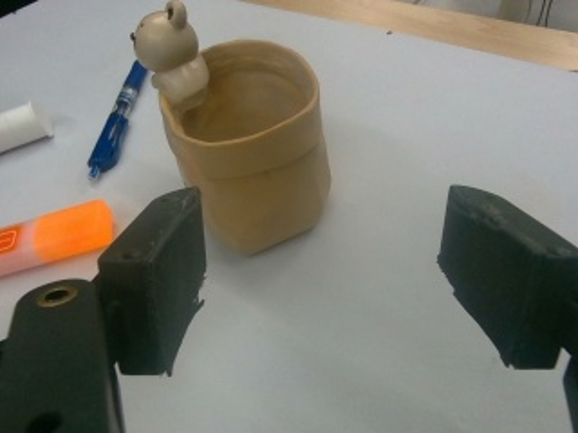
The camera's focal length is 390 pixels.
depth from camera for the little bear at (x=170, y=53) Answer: Looks like 15.9 centimetres.
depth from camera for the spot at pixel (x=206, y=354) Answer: Looks like 17.2 centimetres.
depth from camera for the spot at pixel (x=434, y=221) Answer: Looks like 20.5 centimetres.
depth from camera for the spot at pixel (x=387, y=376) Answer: Looks like 15.9 centimetres.
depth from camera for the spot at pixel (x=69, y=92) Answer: Looks like 32.3 centimetres.
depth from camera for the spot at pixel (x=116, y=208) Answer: Looks like 23.4 centimetres.
